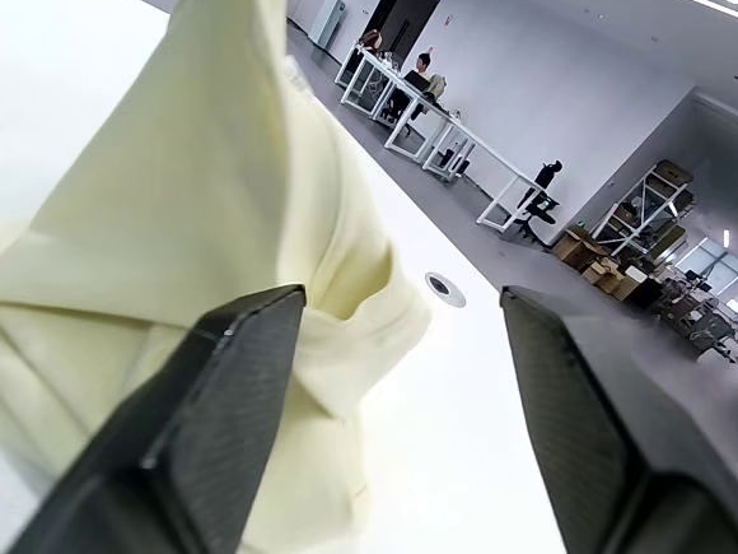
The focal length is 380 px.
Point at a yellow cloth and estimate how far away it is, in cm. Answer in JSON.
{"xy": [108, 293], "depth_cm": 14.0}
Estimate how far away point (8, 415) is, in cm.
12.7
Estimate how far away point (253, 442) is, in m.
0.073
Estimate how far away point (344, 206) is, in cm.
12.6
